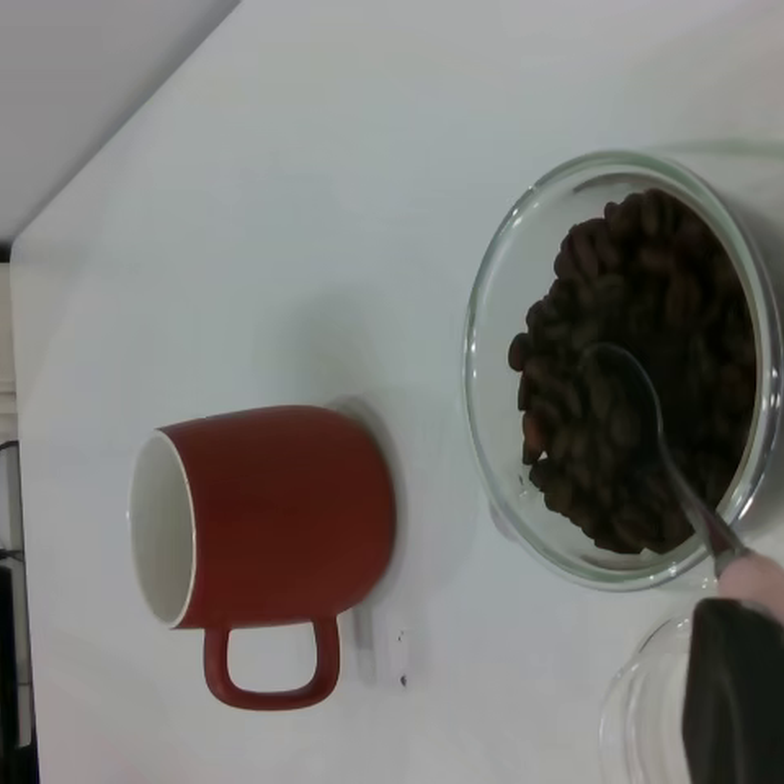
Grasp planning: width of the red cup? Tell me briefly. Maybe 106 mm.
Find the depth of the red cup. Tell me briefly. 366 mm or so.
